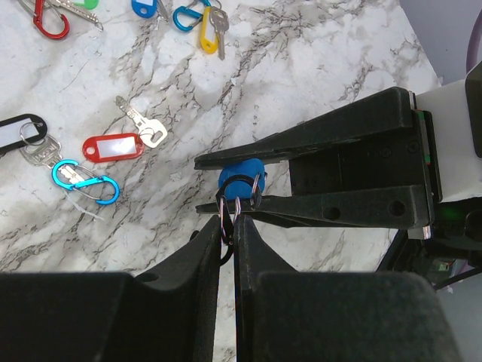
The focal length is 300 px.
**With the camera's rightward direction counted as positive, is the sideways correction the gripper needs to line up with the red key tag at column 111, row 147 positive or negative?**
Negative

**Would you disagree or agree with calling it a mistake to say the silver key at column 149, row 127 is right of the gripper from the camera's view?**
Agree

**If the gripper was sweeping rightward in the camera view to line up with the red key tag at column 111, row 147 and stopped now, which describes its error, stopped short or overshot?**
Overshot

